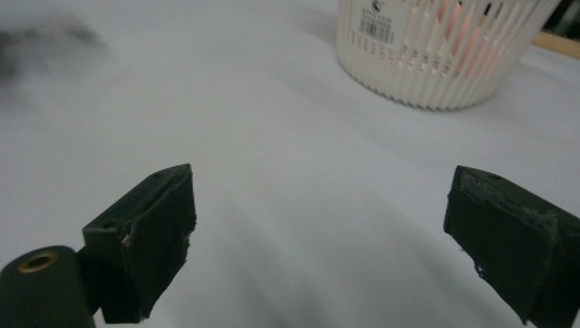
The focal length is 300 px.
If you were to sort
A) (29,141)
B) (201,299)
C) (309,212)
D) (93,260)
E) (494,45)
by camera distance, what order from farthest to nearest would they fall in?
(29,141), (494,45), (309,212), (201,299), (93,260)

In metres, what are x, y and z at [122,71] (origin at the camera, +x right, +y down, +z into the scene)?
(-0.158, -0.087, 0.280)

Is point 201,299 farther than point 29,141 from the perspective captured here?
No

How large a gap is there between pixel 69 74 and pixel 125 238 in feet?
0.97

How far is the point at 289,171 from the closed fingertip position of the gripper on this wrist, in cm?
8.3

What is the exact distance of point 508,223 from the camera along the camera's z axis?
7.1cm

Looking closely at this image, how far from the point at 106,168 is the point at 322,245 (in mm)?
151

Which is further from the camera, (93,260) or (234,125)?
(234,125)

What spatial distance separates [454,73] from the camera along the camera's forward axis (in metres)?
0.21

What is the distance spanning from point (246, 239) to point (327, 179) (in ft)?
0.21

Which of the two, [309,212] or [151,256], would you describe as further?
[309,212]

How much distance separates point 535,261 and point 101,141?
0.25 meters

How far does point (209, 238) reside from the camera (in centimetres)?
16.3

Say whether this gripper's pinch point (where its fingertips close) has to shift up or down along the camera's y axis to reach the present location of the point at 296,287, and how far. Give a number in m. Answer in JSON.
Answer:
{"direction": "down", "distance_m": 0.054}

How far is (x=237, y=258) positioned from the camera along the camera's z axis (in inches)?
6.10

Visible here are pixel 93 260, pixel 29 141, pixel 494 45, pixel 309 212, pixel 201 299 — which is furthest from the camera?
pixel 29 141

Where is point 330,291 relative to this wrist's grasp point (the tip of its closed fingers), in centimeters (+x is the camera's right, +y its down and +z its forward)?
(1.1, 5.5, 3.1)

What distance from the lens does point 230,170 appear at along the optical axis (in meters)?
0.20

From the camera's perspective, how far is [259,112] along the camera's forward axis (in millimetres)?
236

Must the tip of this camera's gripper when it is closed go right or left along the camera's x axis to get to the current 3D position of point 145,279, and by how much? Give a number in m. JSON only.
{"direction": "left", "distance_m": 0.041}

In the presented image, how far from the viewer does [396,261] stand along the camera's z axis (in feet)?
0.50

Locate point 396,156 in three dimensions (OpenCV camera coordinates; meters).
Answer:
(0.072, -0.005, 0.202)

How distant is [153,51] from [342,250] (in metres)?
0.28

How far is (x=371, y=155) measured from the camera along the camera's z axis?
20.4 cm

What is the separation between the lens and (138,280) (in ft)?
0.21

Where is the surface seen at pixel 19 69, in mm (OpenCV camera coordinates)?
(-260, -91, 286)

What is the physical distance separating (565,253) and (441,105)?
19.4 cm
